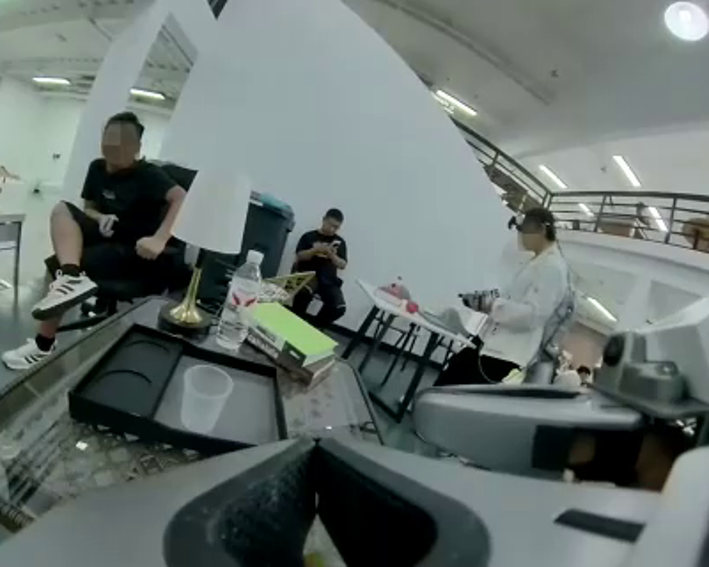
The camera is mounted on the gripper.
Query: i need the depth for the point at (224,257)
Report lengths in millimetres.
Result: Around 1861 millimetres.
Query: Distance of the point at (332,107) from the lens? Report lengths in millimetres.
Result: Depth: 2435 millimetres.
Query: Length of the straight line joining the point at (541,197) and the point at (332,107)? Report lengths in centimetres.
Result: The distance is about 469.6 centimetres.
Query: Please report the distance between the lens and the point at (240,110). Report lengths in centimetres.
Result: Looks like 225.5 centimetres.
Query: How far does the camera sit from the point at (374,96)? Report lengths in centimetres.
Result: Maybe 250.6 centimetres.
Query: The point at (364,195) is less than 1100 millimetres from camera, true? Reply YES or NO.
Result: NO.
